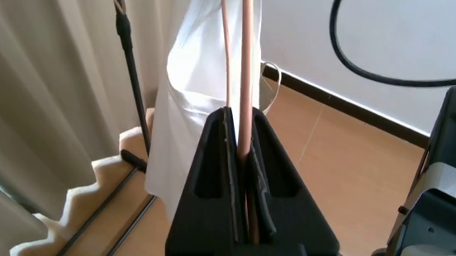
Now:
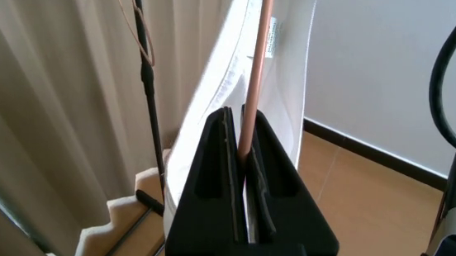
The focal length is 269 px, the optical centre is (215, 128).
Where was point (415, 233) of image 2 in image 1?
[391, 185]
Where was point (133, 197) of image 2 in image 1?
[118, 157]
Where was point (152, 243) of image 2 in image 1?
[139, 200]
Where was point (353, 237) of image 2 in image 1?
[333, 191]
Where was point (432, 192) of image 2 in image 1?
[412, 148]
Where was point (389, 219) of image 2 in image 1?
[368, 173]
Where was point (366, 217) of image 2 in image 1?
[347, 172]
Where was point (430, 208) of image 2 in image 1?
[407, 162]
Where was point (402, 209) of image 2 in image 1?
[381, 164]
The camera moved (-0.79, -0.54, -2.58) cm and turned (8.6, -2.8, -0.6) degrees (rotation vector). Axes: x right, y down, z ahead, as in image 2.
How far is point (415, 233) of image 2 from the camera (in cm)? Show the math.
Same point in image 1: (391, 185)
Lens distortion: small
Without the rotation = (391, 185) rotated by (-8.6, 2.8, 0.6) degrees = (418, 234)
Parallax in x = 418 - 415 = 3 px, too small to triangulate
Depth by eye ≈ 130.1 cm
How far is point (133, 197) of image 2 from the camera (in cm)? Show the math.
Same point in image 1: (118, 157)
Lens distortion: small
Without the rotation = (118, 157) rotated by (-8.6, 2.8, 0.6) degrees = (130, 197)
Parallax in x = 130 - 133 = -3 px, too small to triangulate
Depth by eye ≈ 133.7 cm
